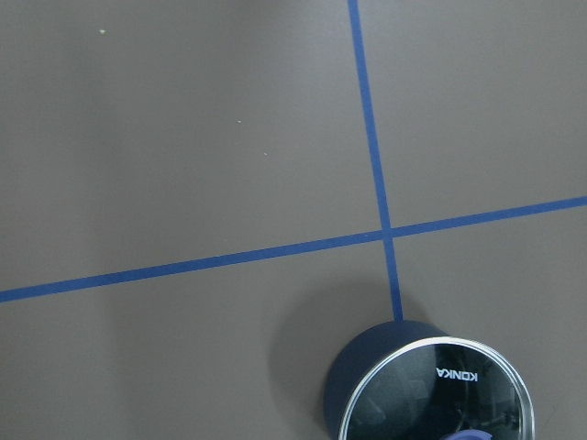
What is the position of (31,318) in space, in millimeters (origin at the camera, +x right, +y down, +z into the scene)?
(-239, 88, 387)

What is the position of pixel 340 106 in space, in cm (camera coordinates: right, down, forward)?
(4.7, -11.5, 42.5)

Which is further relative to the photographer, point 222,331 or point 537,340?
point 537,340

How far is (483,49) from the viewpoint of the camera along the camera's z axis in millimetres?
446

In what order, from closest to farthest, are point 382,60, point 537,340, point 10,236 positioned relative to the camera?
point 10,236 → point 382,60 → point 537,340

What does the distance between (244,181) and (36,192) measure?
0.188 m

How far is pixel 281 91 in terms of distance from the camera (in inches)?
16.36

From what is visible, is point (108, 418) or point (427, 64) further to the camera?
point (427, 64)

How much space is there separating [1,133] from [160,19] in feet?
0.578

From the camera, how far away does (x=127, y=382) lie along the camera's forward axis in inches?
15.80

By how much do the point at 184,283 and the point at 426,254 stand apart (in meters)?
0.246

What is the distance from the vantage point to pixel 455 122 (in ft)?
1.456

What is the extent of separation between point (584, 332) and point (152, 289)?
0.467 metres

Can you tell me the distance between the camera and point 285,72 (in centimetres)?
41.5

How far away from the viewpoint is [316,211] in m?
0.425

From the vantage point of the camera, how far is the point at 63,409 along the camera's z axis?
39.3cm

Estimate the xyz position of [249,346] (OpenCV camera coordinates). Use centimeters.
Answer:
(-4.3, 12.2, 41.7)

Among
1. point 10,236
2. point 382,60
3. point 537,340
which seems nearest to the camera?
point 10,236

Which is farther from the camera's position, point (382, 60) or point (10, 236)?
point (382, 60)

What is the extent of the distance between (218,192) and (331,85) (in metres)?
0.153

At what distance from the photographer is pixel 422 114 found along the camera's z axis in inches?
17.25

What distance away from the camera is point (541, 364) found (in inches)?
18.33

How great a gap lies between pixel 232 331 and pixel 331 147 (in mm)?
206
